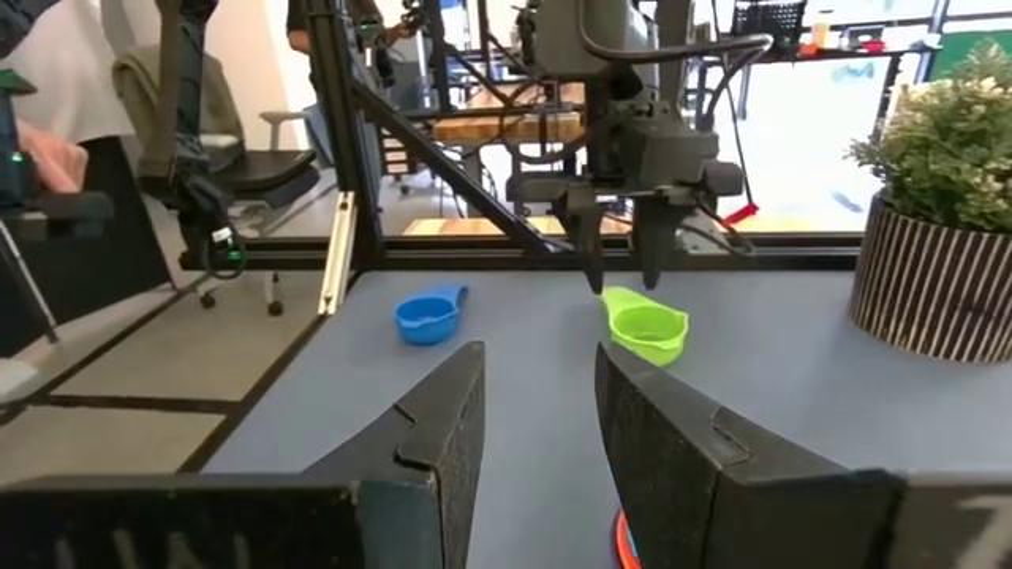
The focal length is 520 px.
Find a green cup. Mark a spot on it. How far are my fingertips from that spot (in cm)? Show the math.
Where the fingertips would meet: pixel (555, 371), depth ≈ 10.9 cm
Green cup: pixel (647, 329), depth ≈ 45.1 cm
Forward = object depth - fingertip depth = 45.1 - 10.9 = 34.2 cm
Right of the fingertips ≈ 11.3 cm
Down from the fingertips ≈ 2.2 cm
Straight-line distance = sqrt(forward^2 + right^2 + down^2) = sqrt(34.2^2 + 11.3^2 + 2.2^2) = 36.1 cm
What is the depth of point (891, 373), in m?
0.395
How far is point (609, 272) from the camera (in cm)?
59.5
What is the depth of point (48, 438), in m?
1.709
